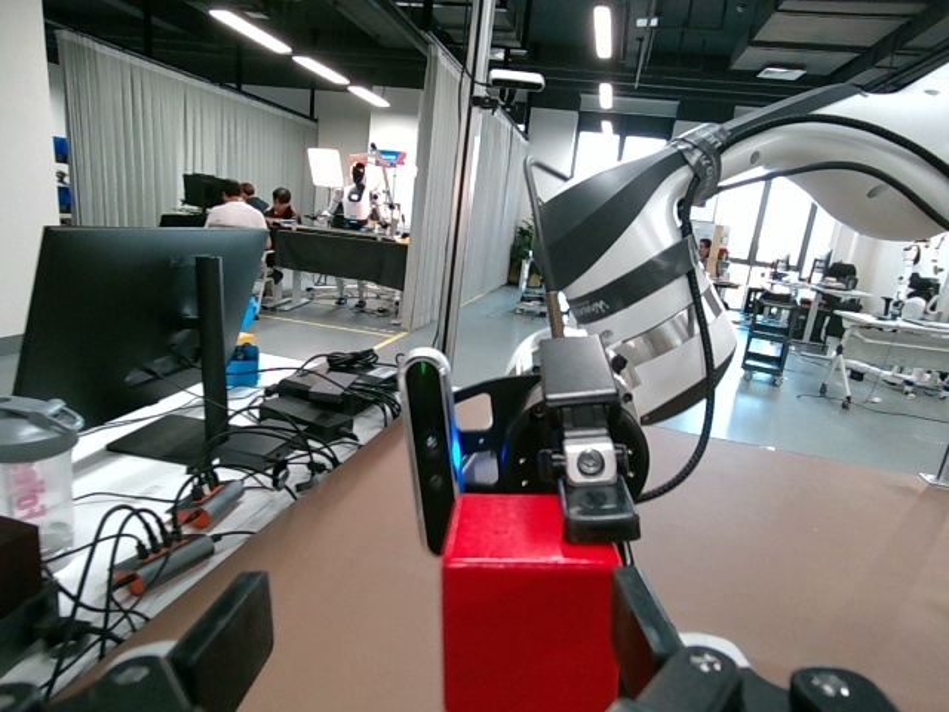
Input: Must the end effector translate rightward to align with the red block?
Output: yes
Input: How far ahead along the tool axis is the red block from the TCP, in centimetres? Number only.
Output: 1.8
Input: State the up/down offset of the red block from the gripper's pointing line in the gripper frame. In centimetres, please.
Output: down by 1.3
